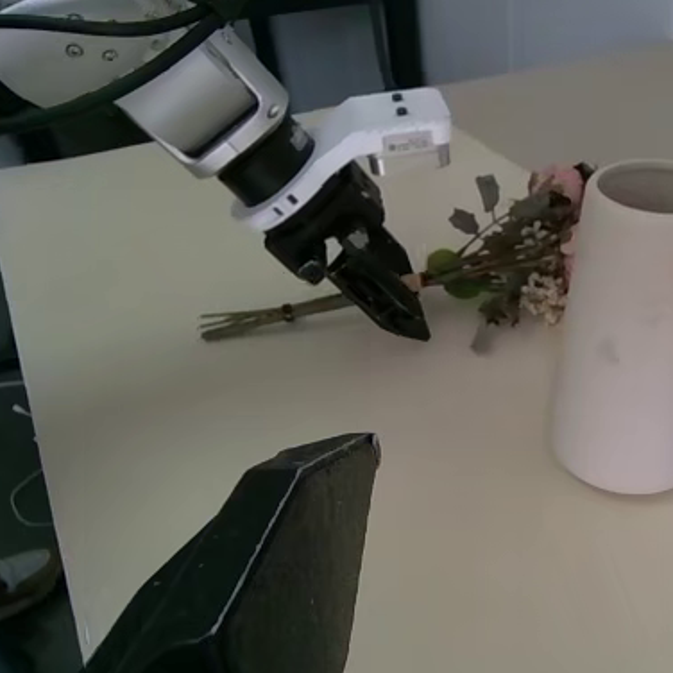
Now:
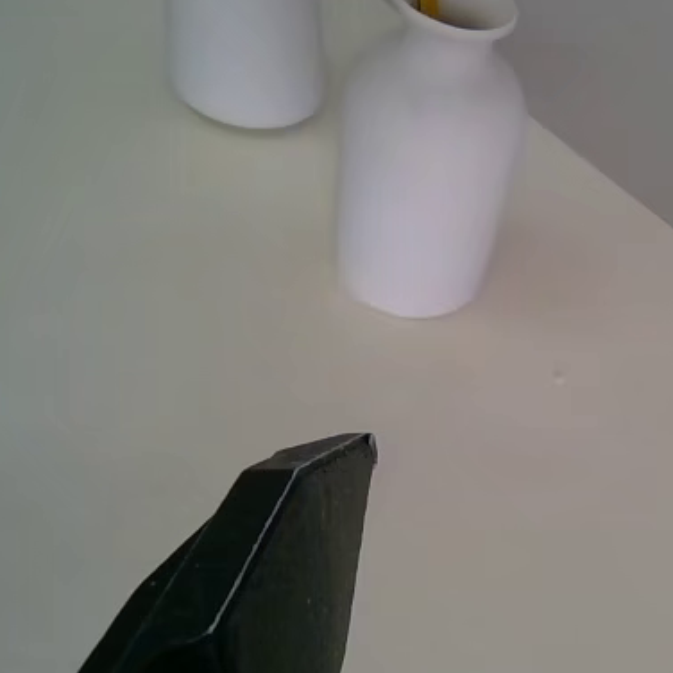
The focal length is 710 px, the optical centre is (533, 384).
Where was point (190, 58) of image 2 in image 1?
[576, 424]
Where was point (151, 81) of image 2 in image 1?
[521, 433]
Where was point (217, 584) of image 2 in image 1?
on the gripper
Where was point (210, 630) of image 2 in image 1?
on the gripper
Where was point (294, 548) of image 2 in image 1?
on the gripper
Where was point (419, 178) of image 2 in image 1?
out of view
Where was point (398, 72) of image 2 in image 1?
out of view
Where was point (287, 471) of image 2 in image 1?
on the gripper
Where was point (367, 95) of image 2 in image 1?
out of view
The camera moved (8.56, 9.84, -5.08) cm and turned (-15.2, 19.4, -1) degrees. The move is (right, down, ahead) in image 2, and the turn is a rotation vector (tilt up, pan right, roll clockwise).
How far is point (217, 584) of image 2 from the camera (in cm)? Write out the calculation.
Same point in image 1: it moves with the camera, so can't triangulate
Estimated depth ≈ 6.2 cm
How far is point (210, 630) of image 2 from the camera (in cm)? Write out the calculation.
Same point in image 1: it moves with the camera, so can't triangulate
Estimated depth ≈ 5.8 cm
